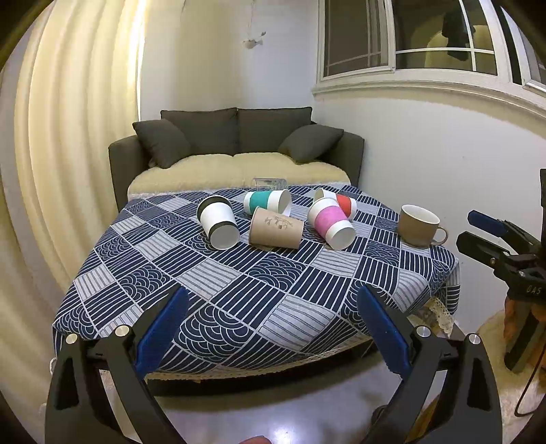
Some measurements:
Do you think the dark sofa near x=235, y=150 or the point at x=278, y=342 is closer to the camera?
The point at x=278, y=342 is nearer the lens.
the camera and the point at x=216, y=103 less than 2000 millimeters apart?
Yes
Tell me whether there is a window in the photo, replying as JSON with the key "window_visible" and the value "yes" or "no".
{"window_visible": "yes"}
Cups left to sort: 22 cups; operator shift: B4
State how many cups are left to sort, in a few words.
22 cups
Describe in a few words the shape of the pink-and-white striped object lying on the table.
Tapered cylinder
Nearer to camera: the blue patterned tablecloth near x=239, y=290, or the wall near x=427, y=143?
It's the blue patterned tablecloth.
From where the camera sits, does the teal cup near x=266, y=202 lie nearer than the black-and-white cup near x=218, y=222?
No
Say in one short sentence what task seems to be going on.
A gripper seems to be handling or sorting cups on a table.
